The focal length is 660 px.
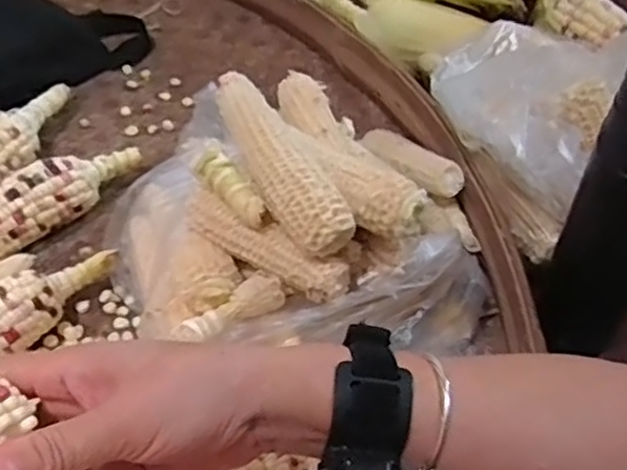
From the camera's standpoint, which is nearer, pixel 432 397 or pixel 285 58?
pixel 432 397

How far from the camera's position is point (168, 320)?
41.8cm

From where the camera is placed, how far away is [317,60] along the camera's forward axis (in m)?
0.689

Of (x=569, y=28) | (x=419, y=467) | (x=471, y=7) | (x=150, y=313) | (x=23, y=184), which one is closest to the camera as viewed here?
(x=419, y=467)

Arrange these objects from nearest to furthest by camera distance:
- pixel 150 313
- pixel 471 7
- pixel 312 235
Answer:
pixel 312 235
pixel 150 313
pixel 471 7

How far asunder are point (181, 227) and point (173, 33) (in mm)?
378

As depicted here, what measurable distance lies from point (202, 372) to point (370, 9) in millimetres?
508

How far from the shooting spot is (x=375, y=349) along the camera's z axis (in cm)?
30.9

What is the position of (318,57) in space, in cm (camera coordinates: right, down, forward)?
(0.8, -17.3, 68.6)

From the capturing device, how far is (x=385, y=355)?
1.007 feet

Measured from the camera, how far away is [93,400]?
11.14 inches

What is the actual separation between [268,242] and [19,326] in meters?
0.205

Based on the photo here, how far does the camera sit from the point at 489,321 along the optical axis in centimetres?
49.7

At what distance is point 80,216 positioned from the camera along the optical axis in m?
0.588

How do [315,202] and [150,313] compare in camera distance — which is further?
[150,313]

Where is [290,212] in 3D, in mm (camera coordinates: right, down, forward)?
(-12, -11, 382)

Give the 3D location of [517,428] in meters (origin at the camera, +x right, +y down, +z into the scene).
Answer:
(0.096, 0.091, 0.293)

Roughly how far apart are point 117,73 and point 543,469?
1.972ft

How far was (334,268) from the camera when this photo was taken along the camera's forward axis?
15.46 inches

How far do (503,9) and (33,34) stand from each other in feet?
1.552

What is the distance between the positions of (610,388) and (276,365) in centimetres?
16.4

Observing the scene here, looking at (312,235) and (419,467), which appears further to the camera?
(312,235)

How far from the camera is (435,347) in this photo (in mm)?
460
